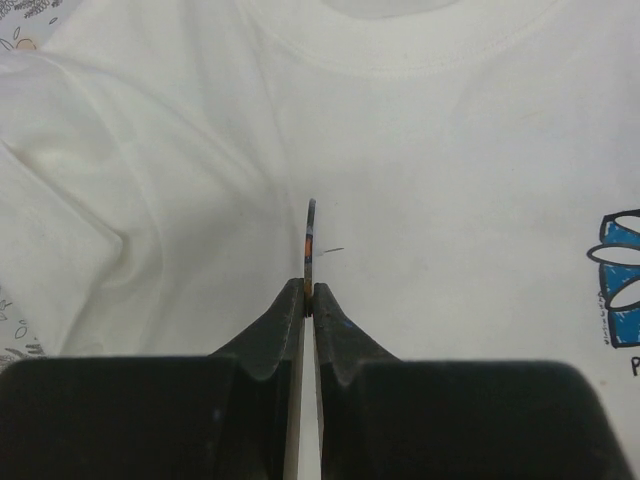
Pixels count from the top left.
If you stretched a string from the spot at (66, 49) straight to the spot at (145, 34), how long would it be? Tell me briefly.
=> Roughly 4.3cm in a straight line.
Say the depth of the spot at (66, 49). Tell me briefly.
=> It's roughly 20.2cm from the lens.
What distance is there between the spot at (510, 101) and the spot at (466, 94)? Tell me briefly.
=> They're about 2.1cm apart.
